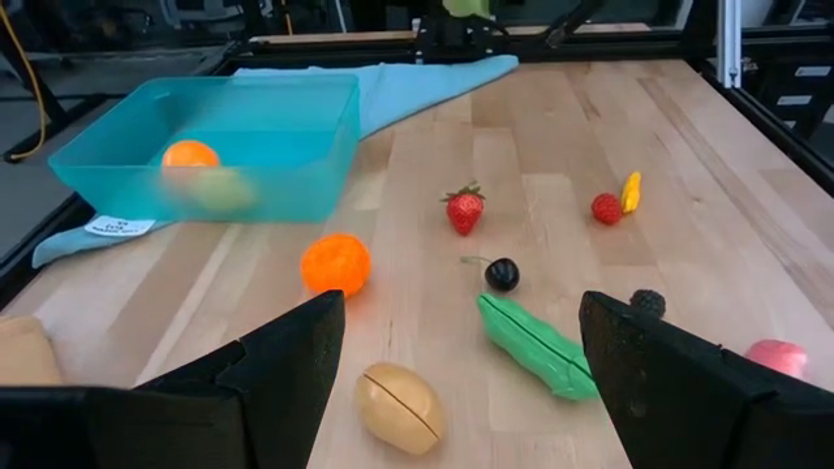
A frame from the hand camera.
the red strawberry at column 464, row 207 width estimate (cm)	3.1
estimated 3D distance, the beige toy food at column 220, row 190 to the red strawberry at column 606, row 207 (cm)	33.4
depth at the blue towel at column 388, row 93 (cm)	57.6
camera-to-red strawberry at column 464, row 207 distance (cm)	35.7
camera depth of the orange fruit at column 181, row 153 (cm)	39.6
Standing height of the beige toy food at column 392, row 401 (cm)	3.8
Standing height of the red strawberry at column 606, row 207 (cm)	1.9
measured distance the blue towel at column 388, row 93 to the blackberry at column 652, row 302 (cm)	43.0
